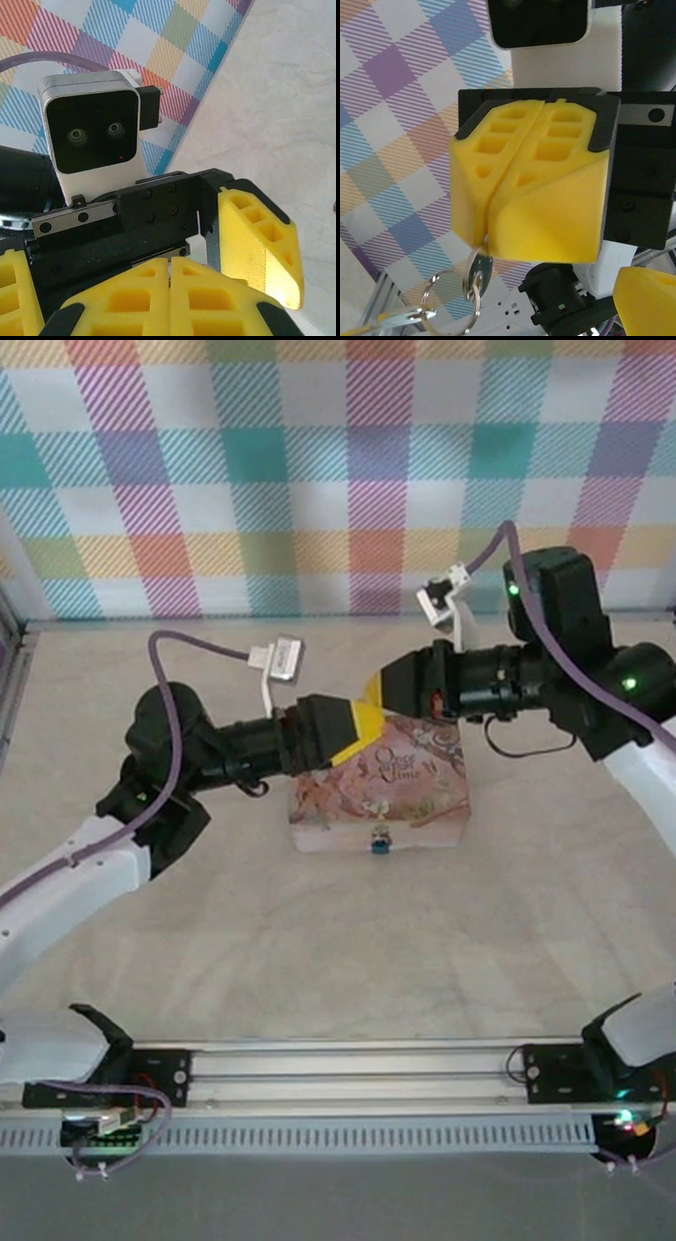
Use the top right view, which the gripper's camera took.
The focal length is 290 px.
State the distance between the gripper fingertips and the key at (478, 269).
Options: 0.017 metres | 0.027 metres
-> 0.027 metres
